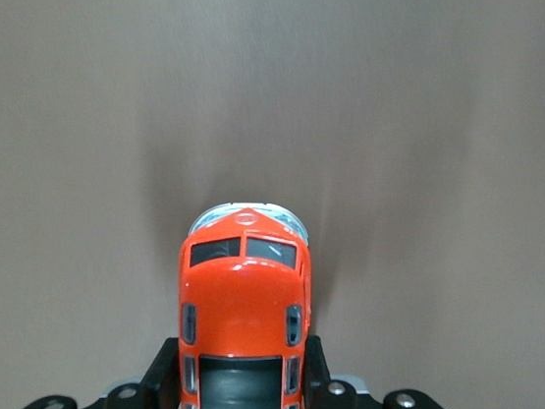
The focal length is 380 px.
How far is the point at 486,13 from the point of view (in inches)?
6.21

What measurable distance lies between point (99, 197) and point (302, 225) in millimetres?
91

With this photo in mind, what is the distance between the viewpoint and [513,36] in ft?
0.522

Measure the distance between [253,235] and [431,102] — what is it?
97mm

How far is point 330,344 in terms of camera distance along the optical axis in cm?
17.8

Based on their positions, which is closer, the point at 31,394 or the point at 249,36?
the point at 249,36

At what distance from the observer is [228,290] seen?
0.120 meters

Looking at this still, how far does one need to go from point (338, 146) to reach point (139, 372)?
141 millimetres

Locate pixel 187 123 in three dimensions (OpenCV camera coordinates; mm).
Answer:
(-37, -35, 163)

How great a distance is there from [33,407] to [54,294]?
0.260 feet

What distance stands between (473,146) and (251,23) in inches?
4.26

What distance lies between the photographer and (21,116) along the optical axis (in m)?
0.163

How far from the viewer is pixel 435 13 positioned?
15.8cm

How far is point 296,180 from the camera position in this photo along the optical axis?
16.7 cm

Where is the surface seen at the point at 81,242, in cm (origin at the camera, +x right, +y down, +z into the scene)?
(-8.7, 1.7, 17.1)

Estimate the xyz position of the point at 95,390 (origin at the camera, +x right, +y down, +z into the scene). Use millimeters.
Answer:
(-86, 91, 181)

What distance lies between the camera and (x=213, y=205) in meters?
0.168

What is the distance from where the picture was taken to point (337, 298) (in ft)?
0.574

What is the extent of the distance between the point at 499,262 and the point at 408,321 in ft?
0.159
